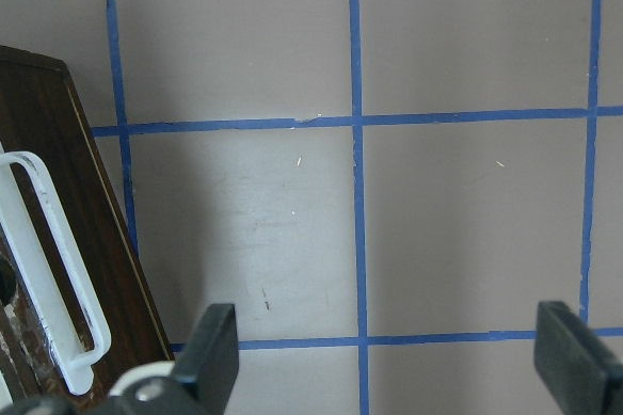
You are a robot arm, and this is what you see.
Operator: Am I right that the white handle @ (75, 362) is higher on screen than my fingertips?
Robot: No.
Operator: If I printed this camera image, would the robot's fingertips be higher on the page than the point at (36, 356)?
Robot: Yes.
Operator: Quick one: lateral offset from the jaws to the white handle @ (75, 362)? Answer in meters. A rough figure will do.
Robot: Best guess: 0.22 meters left.
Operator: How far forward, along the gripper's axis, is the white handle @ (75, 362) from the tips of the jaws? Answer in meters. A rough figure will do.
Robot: I'd say 0.18 meters.
